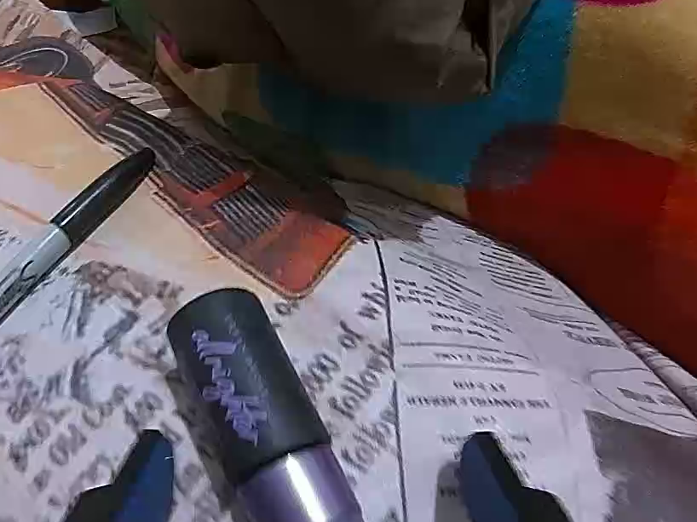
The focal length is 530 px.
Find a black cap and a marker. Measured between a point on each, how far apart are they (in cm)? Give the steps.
Black cap: pixel (234, 364), depth ≈ 11.2 cm
Marker: pixel (83, 215), depth ≈ 17.2 cm
Gap across the image ≈ 7.9 cm
Depth gap = 17.2 − 11.2 = 6.0 cm
Total distance = √(gap across the image² + depth gap²) = √(7.9² + 6.0²) = 9.9 cm
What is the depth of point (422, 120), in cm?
21.4
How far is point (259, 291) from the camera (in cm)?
15.5
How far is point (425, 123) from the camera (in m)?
0.213
